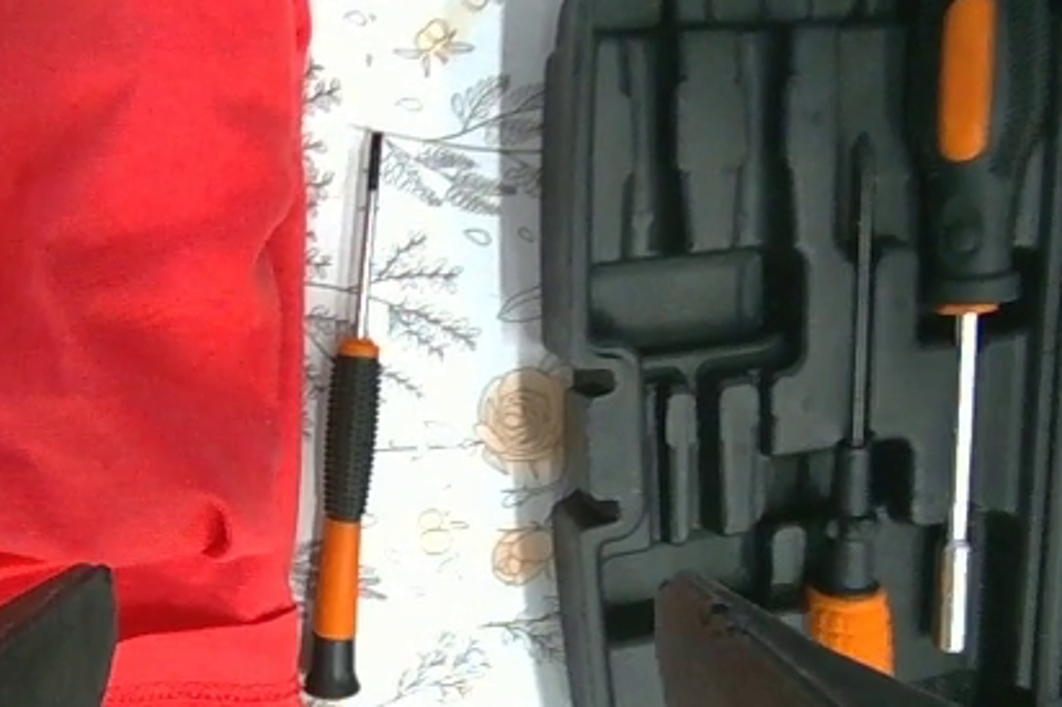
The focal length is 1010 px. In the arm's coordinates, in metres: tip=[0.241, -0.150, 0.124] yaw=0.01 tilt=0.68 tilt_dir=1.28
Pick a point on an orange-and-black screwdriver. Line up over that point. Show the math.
Orange-and-black screwdriver: at (967, 89)
Where the gripper would land: (297, 455)
Offset right in the picture ≈ 0.166 m
Offset up in the picture ≈ 0.086 m
Picture right, in the arm's axes = (cos(yaw), sin(yaw)) = (cos(0.01), sin(0.01)) = (1.000, 0.010)
Picture up, in the arm's axes = (-sin(yaw), cos(yaw)) = (-0.010, 1.000)
Move = offset right · picture right + offset up · picture up = 0.166 · (1.000, 0.010) + 0.086 · (-0.010, 1.000) = (0.165, 0.088) m
Target = tip + move = (0.241, -0.150) + (0.165, 0.088) = (0.406, -0.062) m
Length of the move = √(0.165² + 0.088²) = 0.187 m
Lined up already (within 0.02 m)? 0.187 ≥ 0.02, so no
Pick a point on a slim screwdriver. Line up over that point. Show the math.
Slim screwdriver: at (344, 512)
Where the gripper would land: (297, 455)
Offset right in the picture ≈ 0.014 m
Offset up in the picture ≈ -0.018 m
Picture right, in the arm's axes = (cos(yaw), sin(yaw)) = (cos(0.01), sin(0.01)) = (1.000, 0.010)
Picture up, in the arm's axes = (-sin(yaw), cos(yaw)) = (-0.010, 1.000)
Move = offset right · picture right + offset up · picture up = 0.014 · (1.000, 0.010) + (-0.018) · (-0.010, 1.000) = (0.014, -0.018) m
Target = tip + move = (0.241, -0.150) + (0.014, -0.018) = (0.255, -0.168) m
Length of the move = √(0.014² + (-0.018)²) = 0.023 m
Lined up already (within 0.02 m)? 0.023 ≥ 0.02, so no
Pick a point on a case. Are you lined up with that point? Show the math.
Case: at (710, 218)
Where the gripper would land: (297, 455)
Offset right in the picture ≈ 0.102 m
Offset up in the picture ≈ 0.055 m
Picture right, in the arm's axes = (cos(yaw), sin(yaw)) = (cos(0.01), sin(0.01)) = (1.000, 0.010)
Picture up, in the arm's axes = (-sin(yaw), cos(yaw)) = (-0.010, 1.000)
Move = offset right · picture right + offset up · picture up = 0.102 · (1.000, 0.010) + 0.055 · (-0.010, 1.000) = (0.101, 0.056) m
Target = tip + move = (0.241, -0.150) + (0.101, 0.056) = (0.342, -0.094) m
Length of the move = √(0.101² + 0.056²) = 0.115 m
Lined up (within 0.02 m)? 0.115 ≥ 0.02, so no
